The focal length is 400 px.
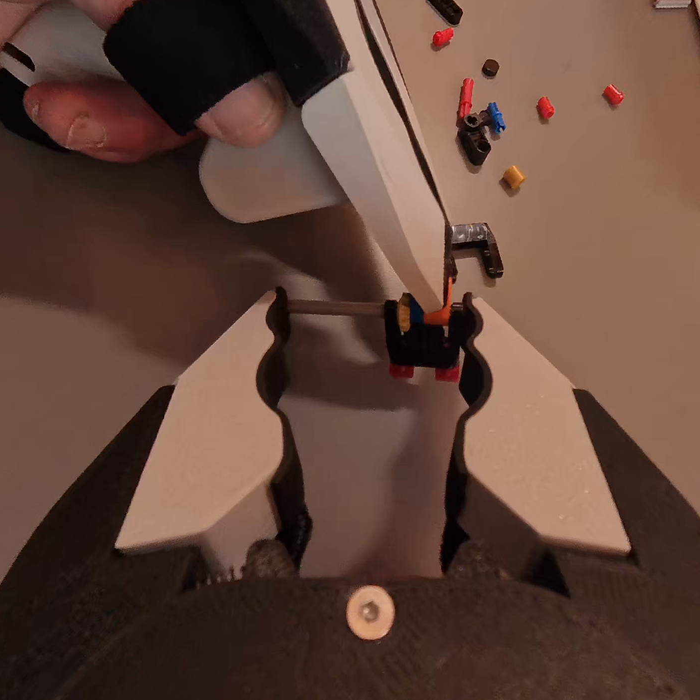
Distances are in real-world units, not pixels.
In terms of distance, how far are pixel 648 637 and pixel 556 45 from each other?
258 mm

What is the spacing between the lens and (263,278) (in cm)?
15.6

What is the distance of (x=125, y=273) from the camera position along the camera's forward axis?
151 mm

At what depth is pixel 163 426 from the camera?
83 mm

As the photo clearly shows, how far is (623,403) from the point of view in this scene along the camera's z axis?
159 millimetres

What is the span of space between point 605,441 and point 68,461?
15.1 centimetres

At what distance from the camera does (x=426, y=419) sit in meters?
0.150

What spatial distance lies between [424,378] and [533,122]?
140mm

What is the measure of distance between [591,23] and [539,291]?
0.550 ft

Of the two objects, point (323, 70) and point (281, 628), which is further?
point (323, 70)

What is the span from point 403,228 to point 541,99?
14.9 centimetres

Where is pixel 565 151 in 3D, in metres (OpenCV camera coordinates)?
(0.105, -0.097, 0.185)

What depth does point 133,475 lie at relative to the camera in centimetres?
7.4

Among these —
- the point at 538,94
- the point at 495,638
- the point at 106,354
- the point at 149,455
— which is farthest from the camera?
the point at 538,94

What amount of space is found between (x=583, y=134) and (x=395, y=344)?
15.6 cm

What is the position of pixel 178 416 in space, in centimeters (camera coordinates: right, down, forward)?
(-3.4, 1.3, 8.5)

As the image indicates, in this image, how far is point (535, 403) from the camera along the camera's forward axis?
84mm

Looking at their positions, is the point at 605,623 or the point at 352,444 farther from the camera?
the point at 352,444

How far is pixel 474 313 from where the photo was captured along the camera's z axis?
0.116 m

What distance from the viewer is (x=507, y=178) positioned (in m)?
0.173

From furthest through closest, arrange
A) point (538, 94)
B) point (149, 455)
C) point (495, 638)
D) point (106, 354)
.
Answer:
point (538, 94) > point (106, 354) > point (149, 455) > point (495, 638)

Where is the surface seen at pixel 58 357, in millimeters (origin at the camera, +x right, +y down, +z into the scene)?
(-96, 2, 142)

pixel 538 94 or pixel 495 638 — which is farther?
pixel 538 94
